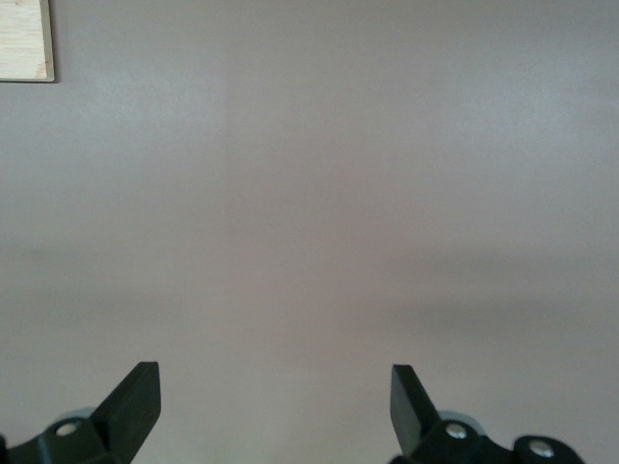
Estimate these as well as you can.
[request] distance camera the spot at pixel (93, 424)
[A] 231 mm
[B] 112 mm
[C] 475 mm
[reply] [B]
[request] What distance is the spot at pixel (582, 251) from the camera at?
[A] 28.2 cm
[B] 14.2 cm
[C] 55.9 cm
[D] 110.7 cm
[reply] [C]
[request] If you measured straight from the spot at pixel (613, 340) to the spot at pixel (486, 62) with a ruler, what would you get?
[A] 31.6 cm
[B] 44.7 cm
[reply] [B]
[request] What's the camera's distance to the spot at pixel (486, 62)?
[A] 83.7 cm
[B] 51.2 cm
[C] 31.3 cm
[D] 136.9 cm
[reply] [B]
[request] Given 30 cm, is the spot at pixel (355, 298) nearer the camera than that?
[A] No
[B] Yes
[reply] [A]
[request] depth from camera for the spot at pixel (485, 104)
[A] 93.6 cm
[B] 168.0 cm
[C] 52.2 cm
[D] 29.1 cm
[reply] [C]
